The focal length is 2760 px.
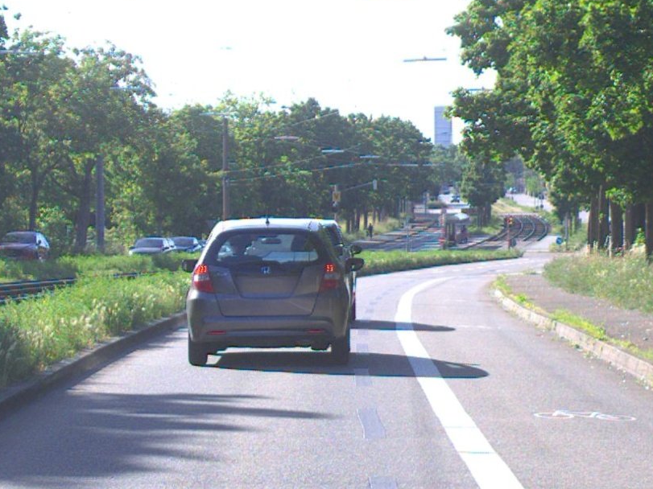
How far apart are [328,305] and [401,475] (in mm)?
11442

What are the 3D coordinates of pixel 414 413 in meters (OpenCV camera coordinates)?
(0.66, 1.28, 20.89)

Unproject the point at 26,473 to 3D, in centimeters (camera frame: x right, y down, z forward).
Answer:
(-176, 133, 1616)

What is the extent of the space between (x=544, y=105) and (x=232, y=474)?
179 feet

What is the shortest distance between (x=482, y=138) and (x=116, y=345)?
4341 cm

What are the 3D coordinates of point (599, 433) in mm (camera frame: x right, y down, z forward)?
(1955, 1342, 19733)

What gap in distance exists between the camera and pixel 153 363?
28.1m

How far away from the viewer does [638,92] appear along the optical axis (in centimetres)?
4774

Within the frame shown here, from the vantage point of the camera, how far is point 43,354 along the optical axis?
23.6 meters

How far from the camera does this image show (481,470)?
16368mm

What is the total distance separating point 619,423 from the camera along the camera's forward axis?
20.7 m

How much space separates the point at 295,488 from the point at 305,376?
1070 cm

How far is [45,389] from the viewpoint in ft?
72.4

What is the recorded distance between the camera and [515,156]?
71727mm

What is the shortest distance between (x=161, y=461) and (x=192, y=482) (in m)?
1.31

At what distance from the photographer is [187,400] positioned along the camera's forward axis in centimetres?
2263

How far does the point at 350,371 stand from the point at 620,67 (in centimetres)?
2473

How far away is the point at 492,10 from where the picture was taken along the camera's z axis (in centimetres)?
7120
